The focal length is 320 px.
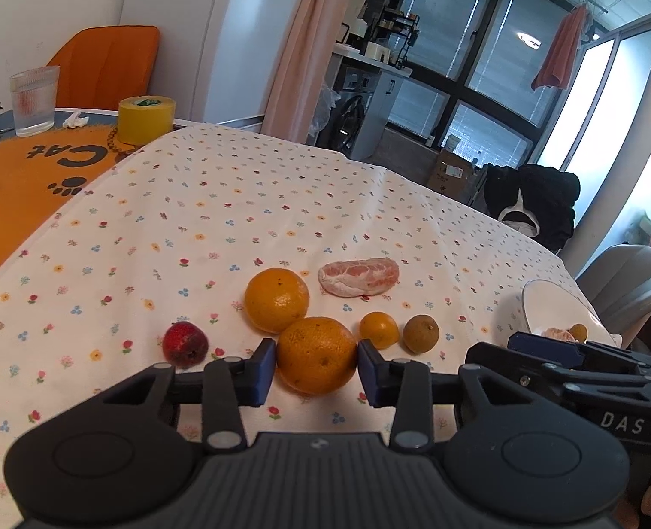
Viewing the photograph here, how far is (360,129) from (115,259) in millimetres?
2118

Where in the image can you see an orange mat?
(30, 173)

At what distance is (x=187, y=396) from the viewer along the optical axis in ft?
0.289

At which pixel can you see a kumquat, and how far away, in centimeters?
[378,329], 20.1 centimeters

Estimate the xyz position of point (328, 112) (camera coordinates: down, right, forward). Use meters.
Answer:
(-0.714, 0.015, 1.388)

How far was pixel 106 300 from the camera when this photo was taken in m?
0.163

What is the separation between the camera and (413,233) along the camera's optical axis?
0.353 meters

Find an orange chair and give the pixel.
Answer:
(107, 65)

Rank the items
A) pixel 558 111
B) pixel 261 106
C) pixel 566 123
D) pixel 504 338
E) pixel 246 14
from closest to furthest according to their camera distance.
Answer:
pixel 504 338 → pixel 246 14 → pixel 261 106 → pixel 566 123 → pixel 558 111

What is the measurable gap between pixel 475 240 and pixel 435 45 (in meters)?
2.651

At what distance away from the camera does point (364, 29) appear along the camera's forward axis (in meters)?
1.702

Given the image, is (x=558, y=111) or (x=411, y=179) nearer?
(x=558, y=111)

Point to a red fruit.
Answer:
(185, 343)

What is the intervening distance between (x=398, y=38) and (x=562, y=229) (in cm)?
216.8

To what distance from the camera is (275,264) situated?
24.1 centimetres

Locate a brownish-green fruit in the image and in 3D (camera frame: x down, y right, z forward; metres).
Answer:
(421, 332), at (0.046, 0.066, 0.208)

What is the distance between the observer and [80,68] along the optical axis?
64.2 centimetres

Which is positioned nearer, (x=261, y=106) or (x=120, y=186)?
(x=120, y=186)

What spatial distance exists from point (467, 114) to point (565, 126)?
0.896 m

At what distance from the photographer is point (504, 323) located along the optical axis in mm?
278

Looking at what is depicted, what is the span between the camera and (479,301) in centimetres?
29.4

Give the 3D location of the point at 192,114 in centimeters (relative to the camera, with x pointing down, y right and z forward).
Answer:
(-43.4, -38.0, 79.2)

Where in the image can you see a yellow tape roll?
(146, 119)
